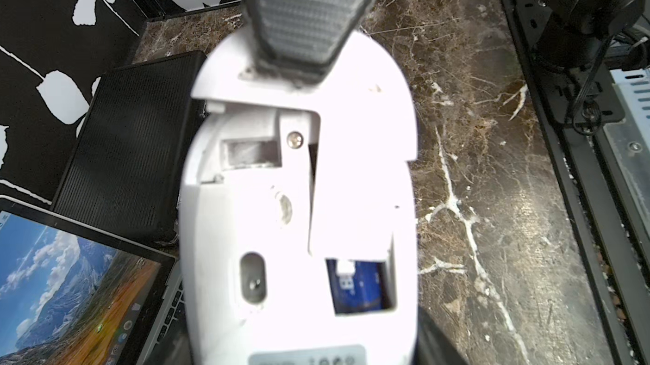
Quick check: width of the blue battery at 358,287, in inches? Just about 0.5 inches.
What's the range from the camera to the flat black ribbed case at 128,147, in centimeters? 46.2 centimeters.
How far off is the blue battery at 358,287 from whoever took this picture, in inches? Looks like 2.8 inches.
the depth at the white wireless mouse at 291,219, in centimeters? About 7.1 centimeters.
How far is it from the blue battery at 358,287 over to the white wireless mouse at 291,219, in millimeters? 21 millimeters
